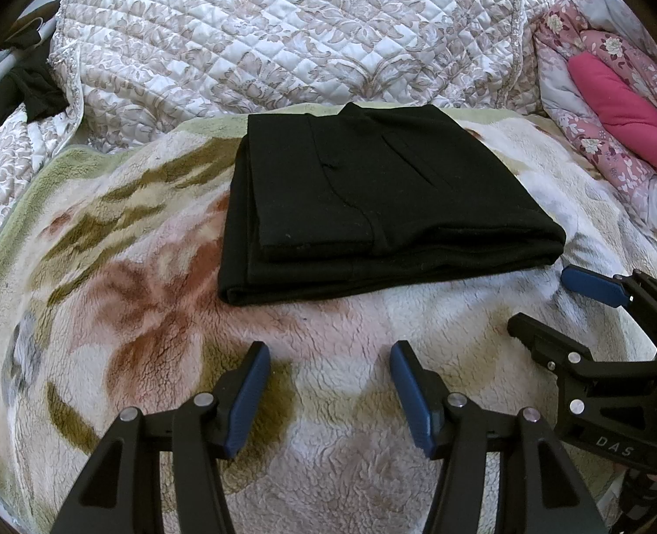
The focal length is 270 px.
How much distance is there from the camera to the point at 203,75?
282mm

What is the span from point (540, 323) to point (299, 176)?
16.4 centimetres

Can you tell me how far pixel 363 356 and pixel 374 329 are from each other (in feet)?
0.051

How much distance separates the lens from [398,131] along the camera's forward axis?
0.687 feet

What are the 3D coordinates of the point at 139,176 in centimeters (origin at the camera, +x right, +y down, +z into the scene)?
(-18.4, -9.0, 20.4)

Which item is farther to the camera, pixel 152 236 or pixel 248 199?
pixel 152 236

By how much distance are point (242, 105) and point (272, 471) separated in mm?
417

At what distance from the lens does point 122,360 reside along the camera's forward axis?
0.123m

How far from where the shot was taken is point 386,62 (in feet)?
0.999

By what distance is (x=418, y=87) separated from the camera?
1.133ft

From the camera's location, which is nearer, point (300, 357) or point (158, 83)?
point (300, 357)

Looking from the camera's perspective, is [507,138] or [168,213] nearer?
[168,213]

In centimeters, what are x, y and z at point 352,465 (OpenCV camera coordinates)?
(1.0, 7.9, 8.5)

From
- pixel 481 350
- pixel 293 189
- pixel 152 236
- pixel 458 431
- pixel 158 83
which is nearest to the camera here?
pixel 458 431

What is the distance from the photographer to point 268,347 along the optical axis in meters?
0.118

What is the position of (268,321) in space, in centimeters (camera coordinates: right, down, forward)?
(-3.0, 2.7, 12.8)

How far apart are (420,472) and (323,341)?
2.93 inches

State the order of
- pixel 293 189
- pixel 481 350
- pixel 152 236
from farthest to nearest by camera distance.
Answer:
pixel 152 236, pixel 293 189, pixel 481 350

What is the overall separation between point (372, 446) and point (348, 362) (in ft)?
0.130

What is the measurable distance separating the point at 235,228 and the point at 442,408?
0.425ft

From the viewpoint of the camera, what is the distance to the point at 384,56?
0.298m

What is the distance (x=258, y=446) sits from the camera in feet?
0.298

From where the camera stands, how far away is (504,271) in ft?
0.457
